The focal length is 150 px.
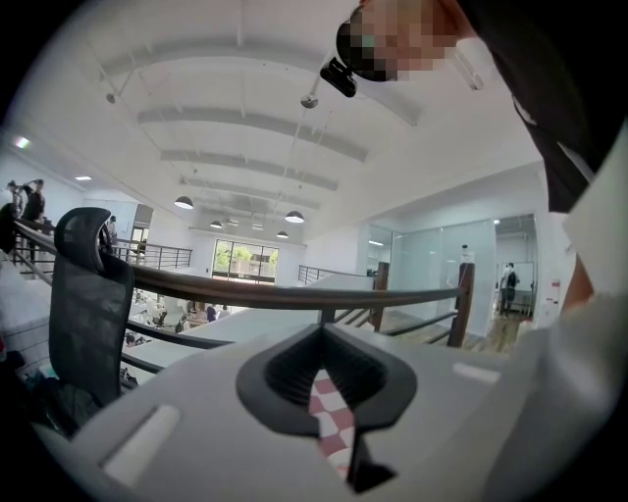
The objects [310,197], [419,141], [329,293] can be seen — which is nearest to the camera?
[329,293]

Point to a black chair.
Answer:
(88, 293)

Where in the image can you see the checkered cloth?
(329, 413)

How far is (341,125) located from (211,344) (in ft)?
11.004

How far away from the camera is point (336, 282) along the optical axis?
213.0cm

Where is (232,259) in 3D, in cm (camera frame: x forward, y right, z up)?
(531.1, -330.4, -33.5)

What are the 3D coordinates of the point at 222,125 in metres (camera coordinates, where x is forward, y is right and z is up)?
(2.175, -1.930, 2.555)

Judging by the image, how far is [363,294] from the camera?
1.867 ft

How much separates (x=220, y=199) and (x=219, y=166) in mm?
2022

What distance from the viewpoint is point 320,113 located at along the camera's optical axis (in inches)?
79.61

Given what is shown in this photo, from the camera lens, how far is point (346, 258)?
12.299 ft

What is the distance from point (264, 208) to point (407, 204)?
497.1 centimetres

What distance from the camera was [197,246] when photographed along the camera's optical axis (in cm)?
501.5

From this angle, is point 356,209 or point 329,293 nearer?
point 329,293

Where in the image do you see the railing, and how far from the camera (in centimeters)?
(293, 293), 46.8 centimeters

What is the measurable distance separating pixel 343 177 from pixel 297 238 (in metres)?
3.187

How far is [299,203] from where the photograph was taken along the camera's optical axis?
5.233 m

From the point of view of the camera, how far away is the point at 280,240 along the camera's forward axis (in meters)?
5.983

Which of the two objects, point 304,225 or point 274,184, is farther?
point 304,225

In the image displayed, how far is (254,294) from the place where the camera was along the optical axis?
423 mm
